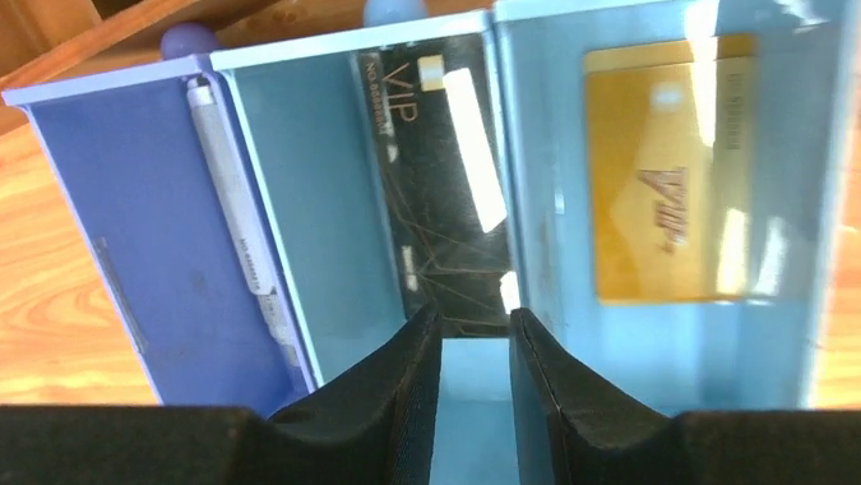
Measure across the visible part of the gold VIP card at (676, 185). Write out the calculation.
True size: about 9.3 cm
Opposite edges: (668, 43), (683, 300)
Size in pixels = sqrt((683 - 668)^2 + (300 - 43)^2) = 257 px
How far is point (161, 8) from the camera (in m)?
0.168
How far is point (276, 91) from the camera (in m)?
0.166
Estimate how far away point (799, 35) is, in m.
0.137
